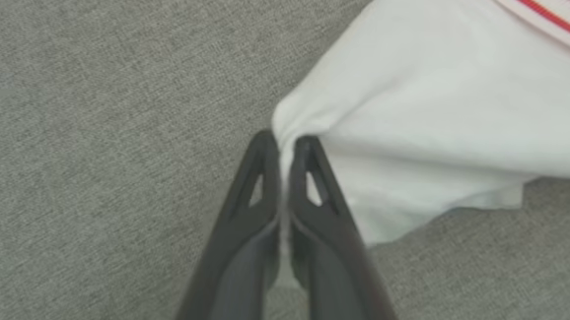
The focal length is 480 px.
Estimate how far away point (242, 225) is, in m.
0.078
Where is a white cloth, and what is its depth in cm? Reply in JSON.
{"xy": [452, 104], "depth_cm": 13.1}
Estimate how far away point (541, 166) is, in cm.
12.9
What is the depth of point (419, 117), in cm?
12.8
